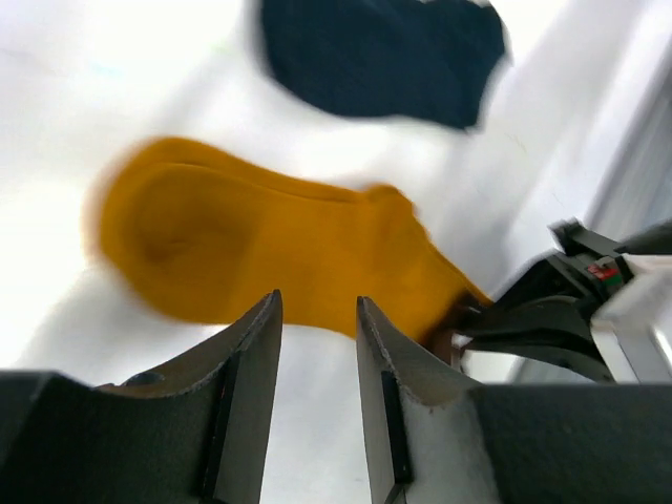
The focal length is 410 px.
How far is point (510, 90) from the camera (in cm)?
32.3
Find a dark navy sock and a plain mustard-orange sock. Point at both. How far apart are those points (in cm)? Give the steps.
Dark navy sock: pixel (358, 58), depth ≈ 24.8 cm
Plain mustard-orange sock: pixel (206, 231), depth ≈ 22.3 cm
Difference in the image plane ≈ 13.6 cm
Depth difference = 24.8 − 22.3 = 2.5 cm
Distance = √(difference in the image plane² + depth difference²) = √(13.6² + 2.5²) = 13.8 cm
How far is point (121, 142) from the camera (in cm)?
20.5
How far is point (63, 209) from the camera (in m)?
0.195
